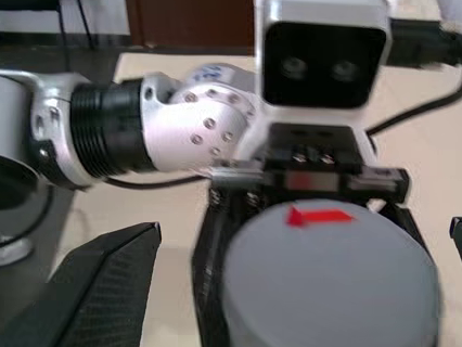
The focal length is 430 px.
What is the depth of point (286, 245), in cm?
9.5
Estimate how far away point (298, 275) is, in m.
0.089
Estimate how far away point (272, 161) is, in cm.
15.3
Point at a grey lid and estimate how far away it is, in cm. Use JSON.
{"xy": [333, 296], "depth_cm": 8.6}
